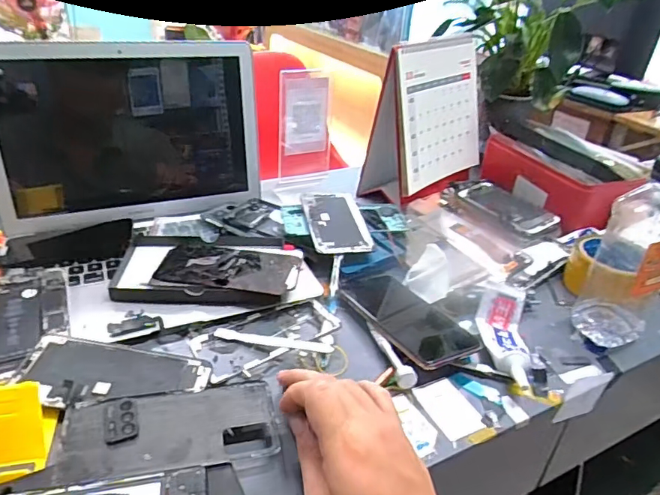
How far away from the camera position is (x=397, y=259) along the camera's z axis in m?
0.608

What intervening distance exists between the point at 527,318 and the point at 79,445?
45.3 cm

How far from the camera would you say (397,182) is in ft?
2.452

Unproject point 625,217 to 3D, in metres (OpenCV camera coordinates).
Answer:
(0.296, -0.030, 0.499)

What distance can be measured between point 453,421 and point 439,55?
0.513 m

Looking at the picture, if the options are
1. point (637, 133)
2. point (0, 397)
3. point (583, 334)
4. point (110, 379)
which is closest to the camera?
point (0, 397)

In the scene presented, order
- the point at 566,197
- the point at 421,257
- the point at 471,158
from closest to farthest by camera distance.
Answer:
the point at 421,257, the point at 566,197, the point at 471,158

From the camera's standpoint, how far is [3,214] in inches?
23.02

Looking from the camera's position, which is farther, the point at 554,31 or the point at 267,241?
the point at 554,31

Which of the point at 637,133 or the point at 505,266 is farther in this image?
the point at 637,133

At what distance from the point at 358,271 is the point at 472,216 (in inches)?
9.30

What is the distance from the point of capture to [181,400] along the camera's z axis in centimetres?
39.8

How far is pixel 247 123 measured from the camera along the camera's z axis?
0.679 meters

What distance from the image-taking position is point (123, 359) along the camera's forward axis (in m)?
0.443

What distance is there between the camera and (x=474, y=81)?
793mm

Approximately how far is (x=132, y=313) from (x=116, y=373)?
0.228ft

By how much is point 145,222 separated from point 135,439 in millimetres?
339

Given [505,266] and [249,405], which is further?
[505,266]

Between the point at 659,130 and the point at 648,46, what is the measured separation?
243 mm

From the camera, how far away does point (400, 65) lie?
0.666 m

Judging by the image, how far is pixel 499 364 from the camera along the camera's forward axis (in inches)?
18.35

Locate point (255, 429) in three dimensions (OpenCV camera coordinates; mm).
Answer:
(-61, 149, 409)

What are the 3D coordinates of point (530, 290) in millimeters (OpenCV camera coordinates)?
(231, 50, 573)
